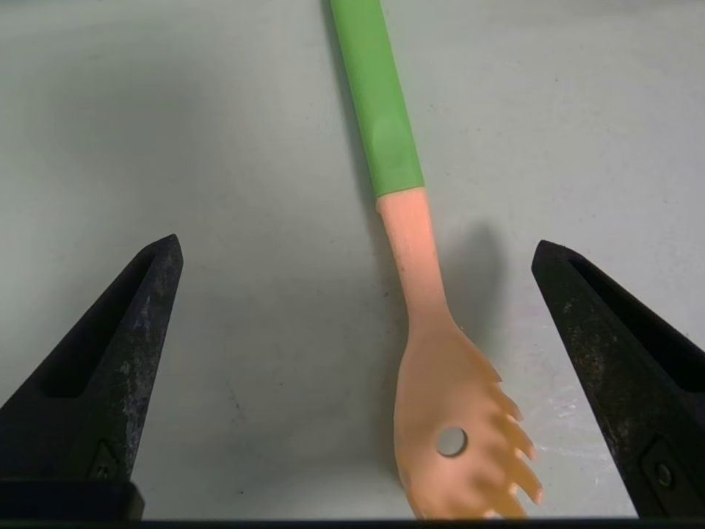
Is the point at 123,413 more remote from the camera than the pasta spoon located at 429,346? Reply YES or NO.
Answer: NO
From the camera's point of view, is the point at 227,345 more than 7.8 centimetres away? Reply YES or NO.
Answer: YES
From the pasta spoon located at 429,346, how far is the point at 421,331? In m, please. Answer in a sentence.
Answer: The distance from the pasta spoon located at 429,346 to the point at 421,331 is 0.005 metres.
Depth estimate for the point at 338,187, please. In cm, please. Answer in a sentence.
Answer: The distance between the lens and the point at 338,187 is 14.8 centimetres.
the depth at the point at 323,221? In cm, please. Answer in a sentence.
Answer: Seen from the camera, the point at 323,221 lies at a depth of 14.8 centimetres.
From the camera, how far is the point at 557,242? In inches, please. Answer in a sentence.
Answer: The distance between the lens and the point at 557,242 is 5.9 inches.
